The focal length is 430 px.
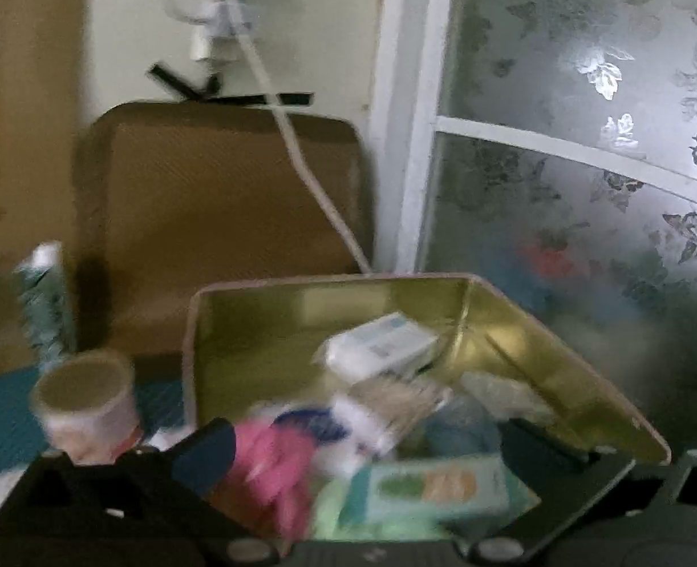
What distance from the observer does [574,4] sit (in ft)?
1.173

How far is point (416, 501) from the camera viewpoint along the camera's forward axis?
0.701ft

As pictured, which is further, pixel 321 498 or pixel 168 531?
pixel 321 498

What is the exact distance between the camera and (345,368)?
0.364 meters

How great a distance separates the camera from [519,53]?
437mm

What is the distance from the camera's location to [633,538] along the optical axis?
4.6 centimetres

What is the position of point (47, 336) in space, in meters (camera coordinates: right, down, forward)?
(-0.308, 0.046, 0.350)

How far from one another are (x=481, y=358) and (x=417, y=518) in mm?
244

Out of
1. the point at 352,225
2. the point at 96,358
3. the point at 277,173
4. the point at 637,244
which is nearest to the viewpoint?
the point at 96,358

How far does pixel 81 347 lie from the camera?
39.9 cm

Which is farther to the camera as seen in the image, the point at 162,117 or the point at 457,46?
the point at 457,46

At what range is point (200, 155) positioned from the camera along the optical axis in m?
0.438

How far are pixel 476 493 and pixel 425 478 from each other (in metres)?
0.032

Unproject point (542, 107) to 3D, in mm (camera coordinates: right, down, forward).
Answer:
(224, -212, 432)

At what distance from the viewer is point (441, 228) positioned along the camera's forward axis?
0.604 m

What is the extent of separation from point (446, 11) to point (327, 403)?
20.93 inches

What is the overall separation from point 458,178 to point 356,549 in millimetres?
560

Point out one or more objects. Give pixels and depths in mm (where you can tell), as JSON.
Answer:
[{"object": "cream wall", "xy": [318, 17], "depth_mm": 490}, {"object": "white-framed frosted glass door", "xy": [620, 120]}, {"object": "brown padded panel", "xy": [215, 200], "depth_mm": 462}]
